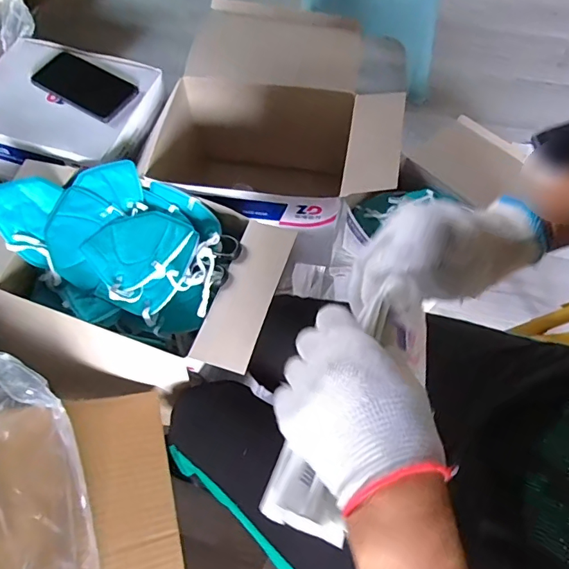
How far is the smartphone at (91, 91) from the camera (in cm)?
69.0
